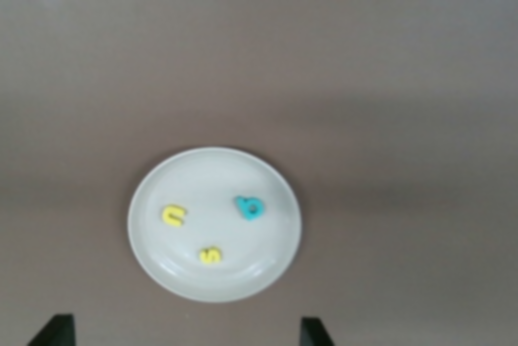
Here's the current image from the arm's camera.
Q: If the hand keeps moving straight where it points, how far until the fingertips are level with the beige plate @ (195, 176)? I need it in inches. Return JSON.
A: {"value_in": 11.2}
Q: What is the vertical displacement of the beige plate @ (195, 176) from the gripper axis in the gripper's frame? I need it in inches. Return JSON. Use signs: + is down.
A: {"down_in": -1.5}
